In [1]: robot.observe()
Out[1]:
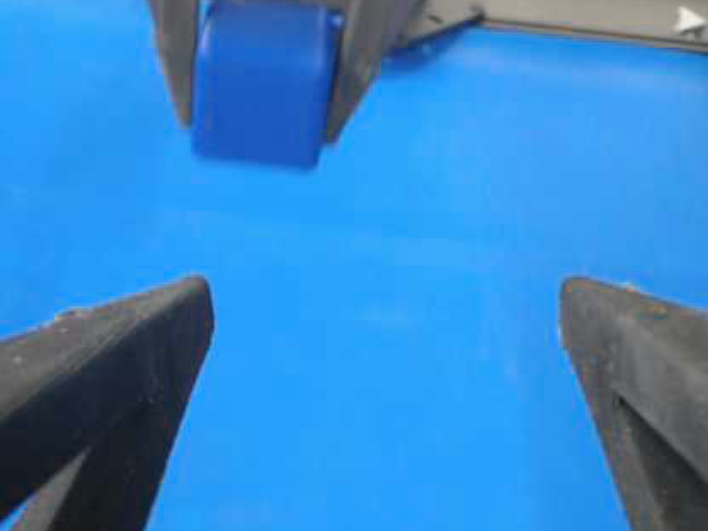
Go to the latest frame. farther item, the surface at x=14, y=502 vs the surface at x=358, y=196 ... the surface at x=358, y=196
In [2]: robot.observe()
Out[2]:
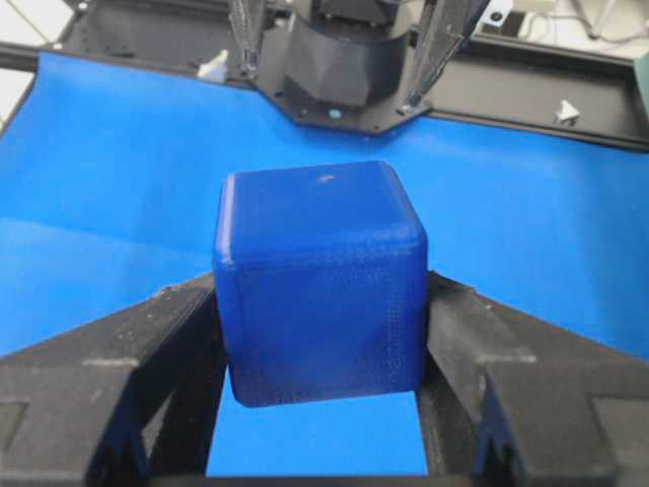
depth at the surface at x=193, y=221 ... 55.4 cm
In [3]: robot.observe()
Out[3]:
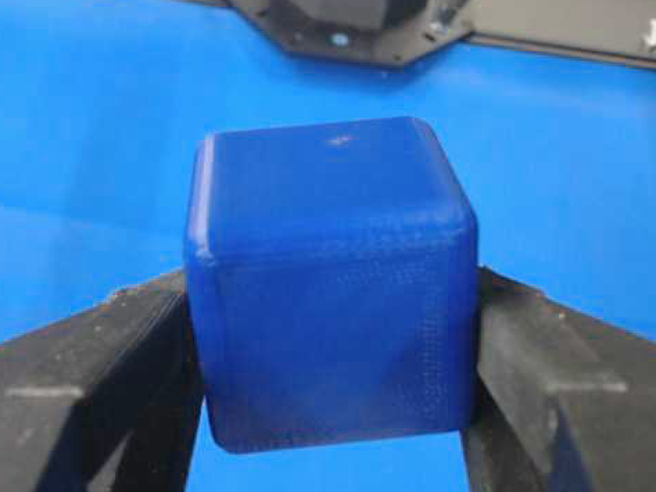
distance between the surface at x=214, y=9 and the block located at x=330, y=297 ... 57.3 cm
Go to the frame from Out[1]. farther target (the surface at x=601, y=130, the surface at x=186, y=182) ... the surface at x=601, y=130
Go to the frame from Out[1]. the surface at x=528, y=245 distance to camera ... 58.8 cm
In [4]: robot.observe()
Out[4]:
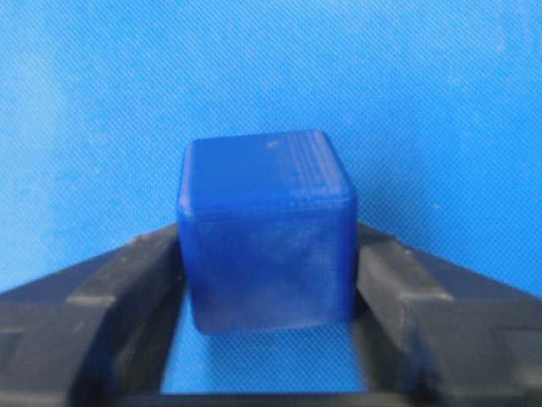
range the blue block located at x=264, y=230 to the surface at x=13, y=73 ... 11.4 cm
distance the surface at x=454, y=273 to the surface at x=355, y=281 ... 2.8 cm
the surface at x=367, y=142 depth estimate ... 17.3 cm
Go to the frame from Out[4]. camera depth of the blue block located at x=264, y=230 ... 11.4 cm
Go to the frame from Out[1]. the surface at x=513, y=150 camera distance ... 65.1 cm
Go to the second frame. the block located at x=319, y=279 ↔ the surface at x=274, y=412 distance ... 36.8 cm
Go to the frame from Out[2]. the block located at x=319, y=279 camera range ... 11.4 cm
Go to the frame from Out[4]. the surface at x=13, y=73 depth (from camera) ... 17.8 cm
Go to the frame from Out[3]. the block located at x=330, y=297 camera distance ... 12.1 cm
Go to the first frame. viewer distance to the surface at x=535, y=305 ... 55.4 cm
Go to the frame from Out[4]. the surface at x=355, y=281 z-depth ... 13.0 cm
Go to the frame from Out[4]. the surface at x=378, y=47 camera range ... 17.8 cm
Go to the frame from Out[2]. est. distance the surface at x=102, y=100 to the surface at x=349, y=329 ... 56.5 cm
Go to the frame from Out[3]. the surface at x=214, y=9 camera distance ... 65.8 cm
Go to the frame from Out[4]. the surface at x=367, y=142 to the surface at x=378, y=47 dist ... 3.2 cm
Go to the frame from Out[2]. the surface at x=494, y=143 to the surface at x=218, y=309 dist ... 59.6 cm
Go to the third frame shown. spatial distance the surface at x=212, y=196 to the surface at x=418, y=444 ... 37.7 cm
